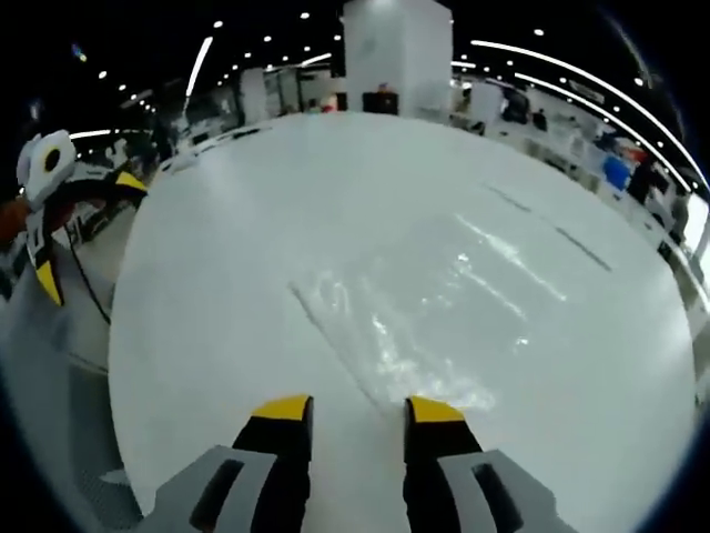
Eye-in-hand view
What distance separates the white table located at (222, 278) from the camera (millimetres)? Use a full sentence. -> The depth of the white table located at (222, 278) is 205 mm.
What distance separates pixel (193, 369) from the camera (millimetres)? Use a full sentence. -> The depth of pixel (193, 369) is 140 mm.
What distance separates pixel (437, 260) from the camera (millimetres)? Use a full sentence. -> The depth of pixel (437, 260) is 213 mm.
